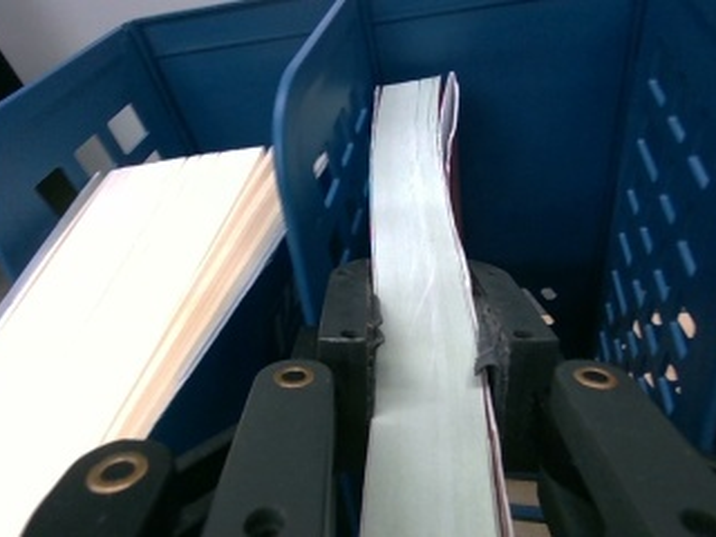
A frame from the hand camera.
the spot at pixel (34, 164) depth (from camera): 5.4 inches
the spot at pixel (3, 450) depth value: 3.3 inches
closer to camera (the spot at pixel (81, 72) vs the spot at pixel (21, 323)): the spot at pixel (21, 323)
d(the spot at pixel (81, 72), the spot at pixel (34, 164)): 1.4 inches
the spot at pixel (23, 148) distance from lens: 5.2 inches
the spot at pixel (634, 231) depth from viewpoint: 5.8 inches
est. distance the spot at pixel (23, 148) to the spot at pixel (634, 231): 7.0 inches
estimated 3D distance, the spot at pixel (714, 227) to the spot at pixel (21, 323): 5.7 inches
